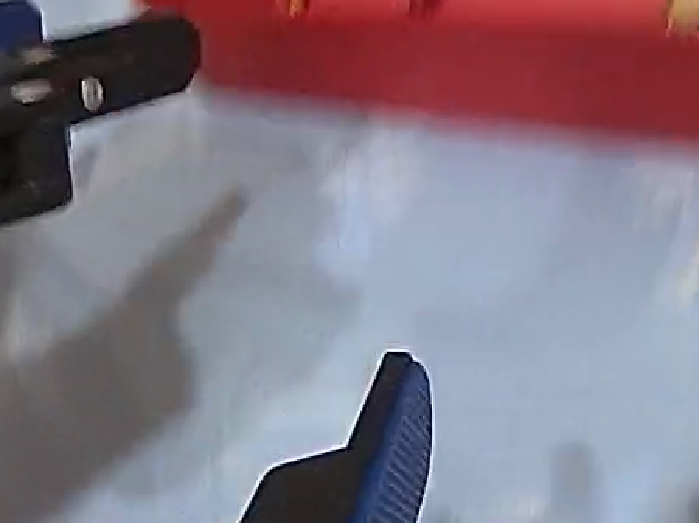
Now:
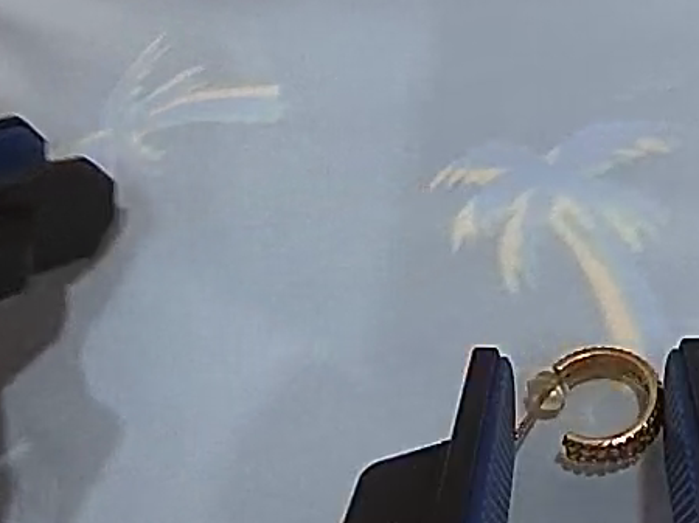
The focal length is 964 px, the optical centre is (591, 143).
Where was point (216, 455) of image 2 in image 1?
out of view
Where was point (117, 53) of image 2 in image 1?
[209, 353]
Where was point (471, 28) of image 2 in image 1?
[526, 366]
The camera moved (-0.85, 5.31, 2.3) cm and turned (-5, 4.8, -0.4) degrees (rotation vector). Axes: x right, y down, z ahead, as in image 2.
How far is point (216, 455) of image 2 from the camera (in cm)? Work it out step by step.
Match in image 1: out of view, so can't triangulate
Estimated depth ≈ 13.4 cm
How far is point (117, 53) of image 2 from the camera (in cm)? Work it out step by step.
Match in image 1: (209, 353)
Lens distortion: too large to triangulate
Estimated depth ≈ 19.8 cm
